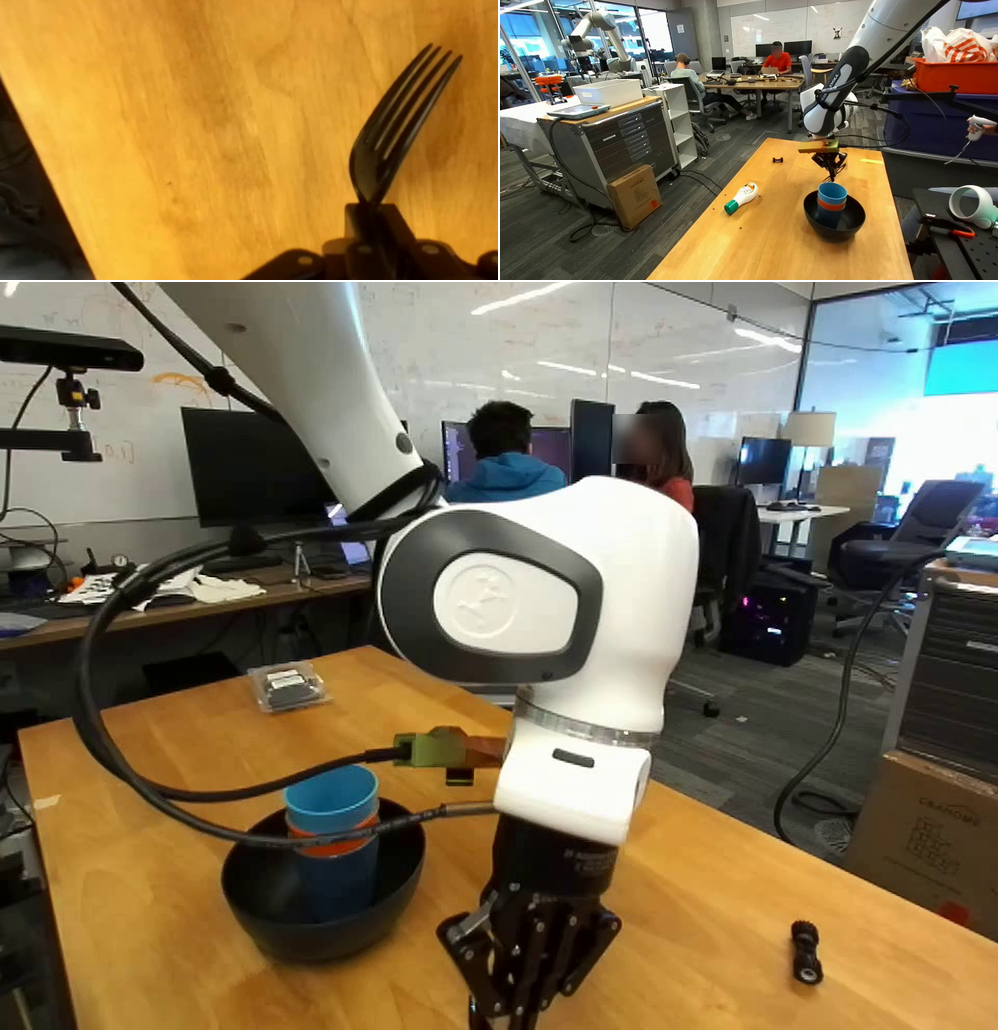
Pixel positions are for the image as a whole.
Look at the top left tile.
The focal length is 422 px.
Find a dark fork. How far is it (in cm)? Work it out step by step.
Pixel: (367, 170)
Opposite edges: (356, 193), (439, 45)
Apparent span = sqrt((439 - 356)**2 + (193 - 45)**2) = 170 px
Physical span ~ 6.6 cm
Depth = focal length * physical span / apparent span = 422 * 6.6 / 170 = 16.4 cm
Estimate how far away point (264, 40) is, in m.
0.186
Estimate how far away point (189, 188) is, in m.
0.234
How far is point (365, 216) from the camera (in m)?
0.155
